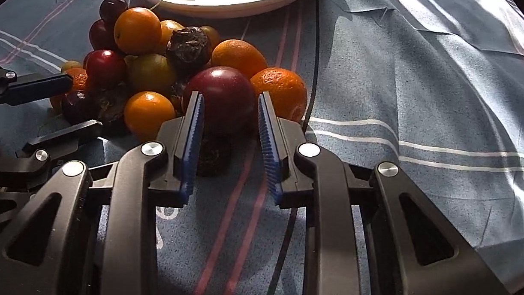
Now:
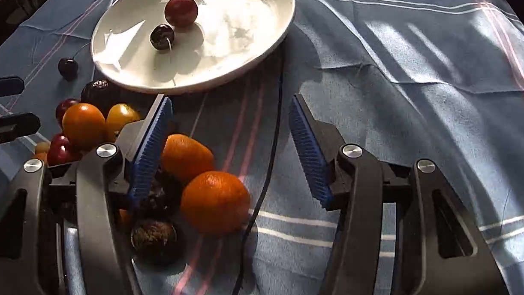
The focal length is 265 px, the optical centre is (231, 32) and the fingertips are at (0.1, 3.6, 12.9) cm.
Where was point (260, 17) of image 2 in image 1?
out of view
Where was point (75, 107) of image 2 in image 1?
[128, 11]
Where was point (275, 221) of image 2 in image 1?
[327, 124]
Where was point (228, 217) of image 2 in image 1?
[291, 111]
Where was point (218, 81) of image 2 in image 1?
[259, 6]
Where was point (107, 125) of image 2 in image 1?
[160, 29]
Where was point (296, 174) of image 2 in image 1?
[341, 86]
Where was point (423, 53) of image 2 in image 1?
[435, 13]
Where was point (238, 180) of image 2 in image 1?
[297, 77]
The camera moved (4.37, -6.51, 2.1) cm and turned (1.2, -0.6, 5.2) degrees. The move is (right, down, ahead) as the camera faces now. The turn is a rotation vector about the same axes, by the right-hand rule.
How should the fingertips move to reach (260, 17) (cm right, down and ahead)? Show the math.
Same point in image 1: out of view, so can't triangulate
Depth ≈ 31.9 cm
Right of the camera = (x - centre x) · depth / focal length = (260 - 231) · 31.9 / 265 = 3.5 cm
Down from the camera = (y - centre y) · depth / focal length = (17 - 32) · 31.9 / 265 = -1.8 cm
Offset = (right, down, depth) - fingertips = (3.5, -1.8, 31.9) - (0.1, 3.6, 12.9) = (3.4, -5.4, 19.0) cm
Between the fingers? no
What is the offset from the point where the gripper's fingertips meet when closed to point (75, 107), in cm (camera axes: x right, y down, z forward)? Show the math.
Same point in image 1: (128, 11)
Lens distortion: too large to triangulate
Depth ≈ 18.7 cm
Right of the camera ≈ -13.1 cm
Down from the camera ≈ 6.3 cm
Offset = (right, down, depth) - fingertips = (-13.1, 6.3, 18.7) - (0.1, 3.6, 12.9) = (-13.2, 2.7, 5.8) cm
Between the fingers? no
